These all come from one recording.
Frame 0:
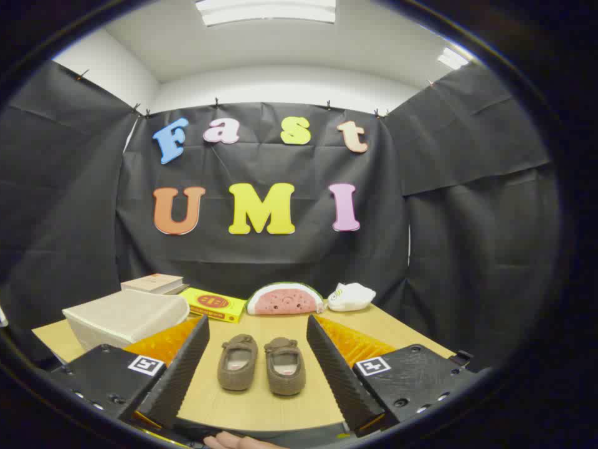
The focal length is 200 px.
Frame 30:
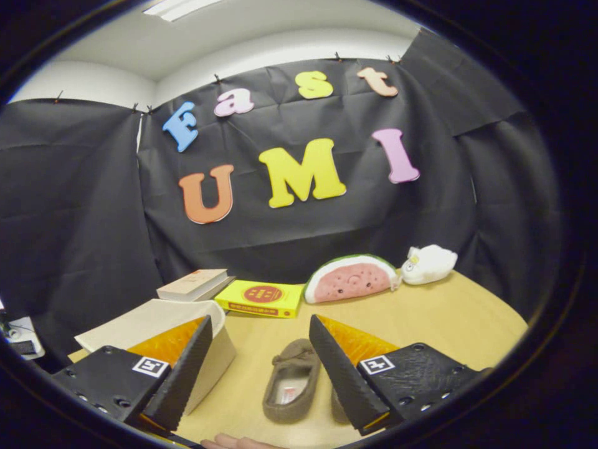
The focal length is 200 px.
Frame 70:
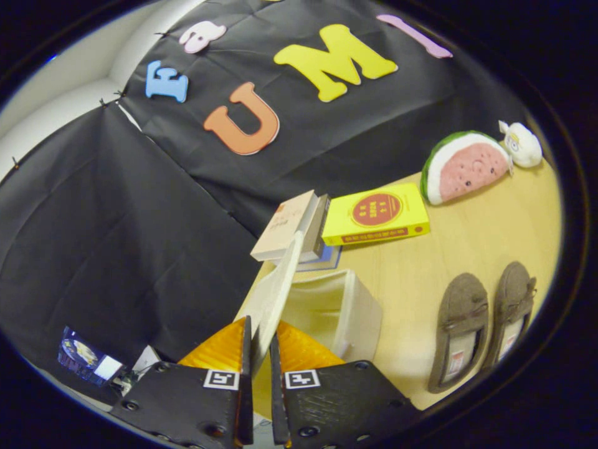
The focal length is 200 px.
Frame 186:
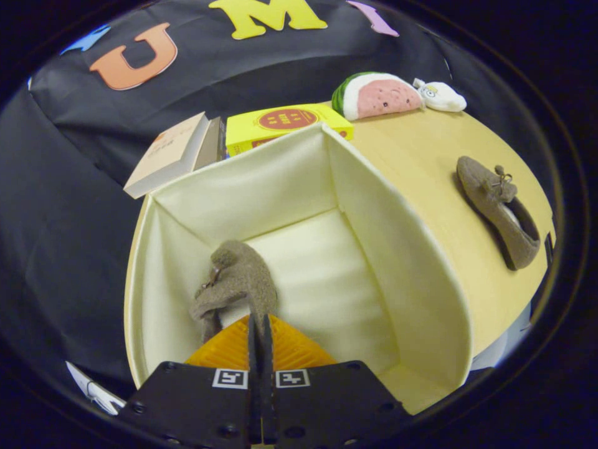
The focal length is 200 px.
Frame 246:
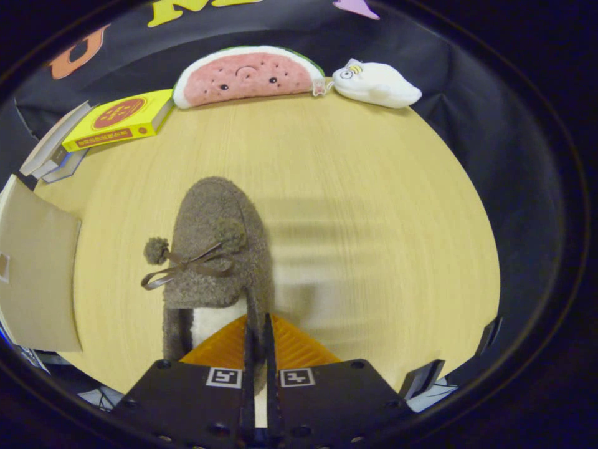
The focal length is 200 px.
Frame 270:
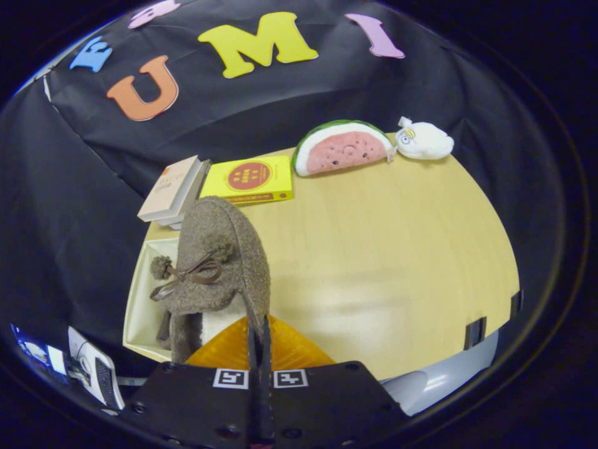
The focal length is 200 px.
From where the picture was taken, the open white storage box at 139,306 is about 264 millimetres away.
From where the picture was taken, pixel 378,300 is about 336 millimetres away.
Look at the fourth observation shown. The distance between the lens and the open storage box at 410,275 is 120 millimetres.
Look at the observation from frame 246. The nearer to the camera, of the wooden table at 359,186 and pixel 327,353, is pixel 327,353.
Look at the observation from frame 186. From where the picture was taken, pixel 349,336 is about 174 millimetres away.
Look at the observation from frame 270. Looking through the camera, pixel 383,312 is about 318 millimetres away.
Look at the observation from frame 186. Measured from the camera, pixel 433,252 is 87 millimetres away.
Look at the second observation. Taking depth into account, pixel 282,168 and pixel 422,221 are 730 millimetres apart.
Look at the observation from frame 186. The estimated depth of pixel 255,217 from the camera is 232 millimetres.
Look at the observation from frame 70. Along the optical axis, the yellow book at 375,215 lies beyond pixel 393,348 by 242 millimetres.
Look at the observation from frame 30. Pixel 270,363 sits 308 millimetres from the camera.
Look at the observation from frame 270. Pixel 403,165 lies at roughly 561 millimetres from the camera.
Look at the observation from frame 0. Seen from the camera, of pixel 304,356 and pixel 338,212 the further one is pixel 338,212.
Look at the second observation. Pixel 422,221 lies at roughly 829 millimetres from the camera.
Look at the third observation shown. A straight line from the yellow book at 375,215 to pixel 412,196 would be 126 millimetres long.
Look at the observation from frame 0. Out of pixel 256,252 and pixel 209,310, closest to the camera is pixel 209,310.
